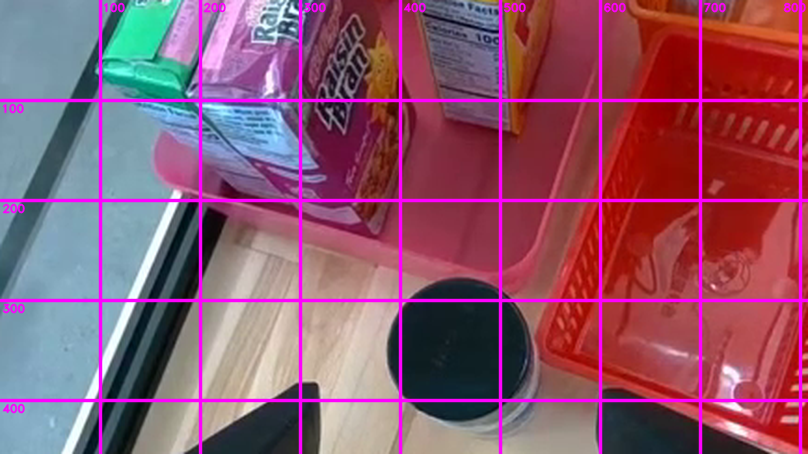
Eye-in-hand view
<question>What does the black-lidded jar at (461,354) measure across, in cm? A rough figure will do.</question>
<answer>5</answer>
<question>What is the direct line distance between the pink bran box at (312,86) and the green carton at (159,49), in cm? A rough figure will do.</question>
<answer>6</answer>
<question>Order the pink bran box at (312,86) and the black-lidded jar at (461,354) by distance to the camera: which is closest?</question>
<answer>black-lidded jar</answer>
